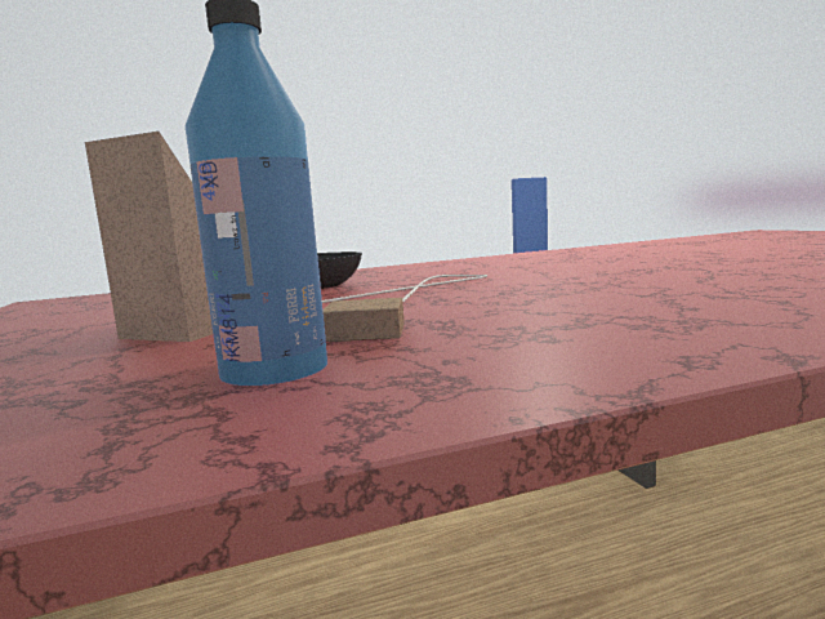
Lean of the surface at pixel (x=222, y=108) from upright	26 degrees
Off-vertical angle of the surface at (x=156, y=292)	0 degrees
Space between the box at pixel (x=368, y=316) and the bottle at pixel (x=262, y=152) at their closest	32 millimetres
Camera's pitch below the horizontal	11 degrees
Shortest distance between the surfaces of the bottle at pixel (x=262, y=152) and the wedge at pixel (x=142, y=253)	99 millimetres
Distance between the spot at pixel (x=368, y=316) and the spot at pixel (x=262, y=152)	153 millimetres
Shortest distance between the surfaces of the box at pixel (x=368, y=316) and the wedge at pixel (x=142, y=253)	104 millimetres
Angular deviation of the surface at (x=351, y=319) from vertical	0 degrees
